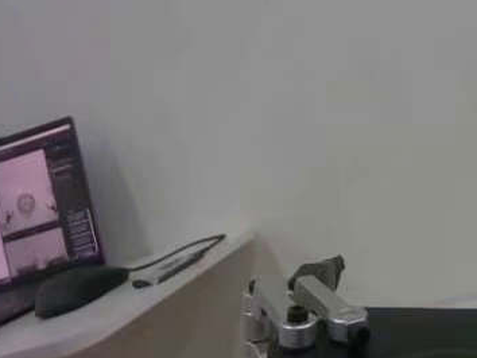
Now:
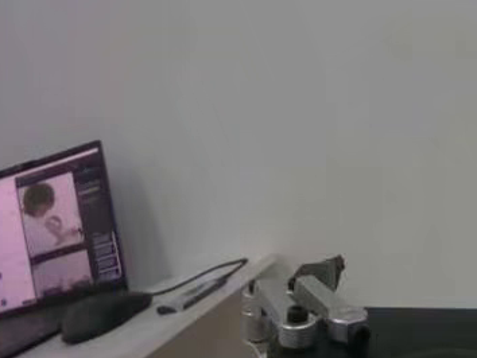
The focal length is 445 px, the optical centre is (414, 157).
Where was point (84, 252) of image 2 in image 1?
[58, 230]
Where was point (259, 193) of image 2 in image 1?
[237, 169]
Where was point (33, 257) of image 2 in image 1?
[5, 236]
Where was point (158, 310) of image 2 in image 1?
[134, 284]
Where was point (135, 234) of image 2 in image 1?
[111, 212]
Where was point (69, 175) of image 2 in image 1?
[40, 153]
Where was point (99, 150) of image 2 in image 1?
[70, 126]
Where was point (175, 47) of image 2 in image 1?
[148, 21]
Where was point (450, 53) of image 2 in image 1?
[427, 28]
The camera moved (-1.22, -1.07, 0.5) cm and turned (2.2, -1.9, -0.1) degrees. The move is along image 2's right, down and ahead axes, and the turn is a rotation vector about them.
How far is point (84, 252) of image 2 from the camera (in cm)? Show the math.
In image 1: (58, 230)
Lens distortion: too large to triangulate
Depth by eye ≈ 71.6 cm
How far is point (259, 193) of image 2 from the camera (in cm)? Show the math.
In image 1: (237, 169)
Lens distortion: small
Corrected for the turn = (237, 169) rotated by (-2.2, 1.9, 0.1) degrees = (254, 186)
Shift in y = 186 − 193 = -7 px, too small to triangulate
Depth by eye ≈ 73.3 cm
